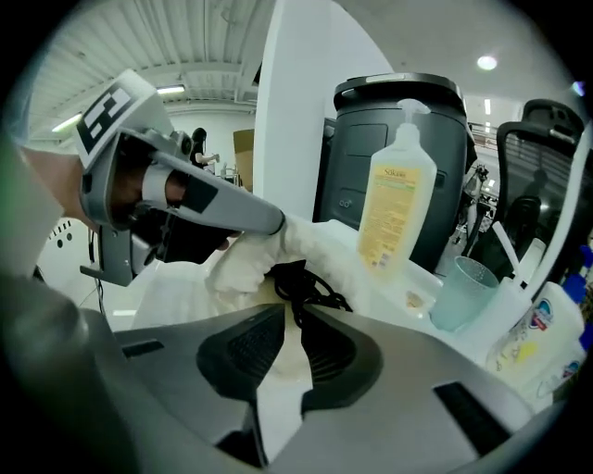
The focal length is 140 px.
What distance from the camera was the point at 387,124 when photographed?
0.342 metres

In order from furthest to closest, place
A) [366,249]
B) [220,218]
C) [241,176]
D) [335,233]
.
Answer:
[241,176]
[335,233]
[366,249]
[220,218]

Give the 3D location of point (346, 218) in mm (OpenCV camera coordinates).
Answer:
(209, -74, 558)

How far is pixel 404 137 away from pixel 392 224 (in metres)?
0.134

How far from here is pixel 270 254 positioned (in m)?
0.118

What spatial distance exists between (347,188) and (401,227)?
0.392m

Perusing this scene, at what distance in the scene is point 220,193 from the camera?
3.08 inches

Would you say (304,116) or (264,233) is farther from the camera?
(304,116)

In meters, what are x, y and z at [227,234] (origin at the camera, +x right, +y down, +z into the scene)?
(-0.058, -0.001, 0.113)

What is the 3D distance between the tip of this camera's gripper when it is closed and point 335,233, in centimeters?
30.7

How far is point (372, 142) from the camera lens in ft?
1.311

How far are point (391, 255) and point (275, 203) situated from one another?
0.446 metres

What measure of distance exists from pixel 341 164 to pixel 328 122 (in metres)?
0.503

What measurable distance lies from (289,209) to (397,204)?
44.9cm

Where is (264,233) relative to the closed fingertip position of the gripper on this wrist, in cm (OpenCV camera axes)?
(-1.7, -5.5, 0.2)

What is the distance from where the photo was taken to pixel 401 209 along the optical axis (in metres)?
0.171

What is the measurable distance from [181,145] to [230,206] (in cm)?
8.9

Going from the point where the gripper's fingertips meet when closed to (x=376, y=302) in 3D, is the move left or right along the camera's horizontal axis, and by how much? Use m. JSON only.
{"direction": "right", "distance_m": 0.146}

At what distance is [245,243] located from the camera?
11.4 cm

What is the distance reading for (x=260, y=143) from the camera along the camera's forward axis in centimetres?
47.1

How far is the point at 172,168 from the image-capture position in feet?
0.205

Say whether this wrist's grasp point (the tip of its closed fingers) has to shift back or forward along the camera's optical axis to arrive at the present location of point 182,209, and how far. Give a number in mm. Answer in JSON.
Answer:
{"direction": "back", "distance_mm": 34}

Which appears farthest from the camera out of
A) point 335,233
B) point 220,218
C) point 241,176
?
point 241,176

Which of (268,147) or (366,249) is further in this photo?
(268,147)

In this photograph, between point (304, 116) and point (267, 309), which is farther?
point (304, 116)

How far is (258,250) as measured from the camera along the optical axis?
11.7 cm

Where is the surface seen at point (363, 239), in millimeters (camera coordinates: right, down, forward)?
(123, 6, 239)
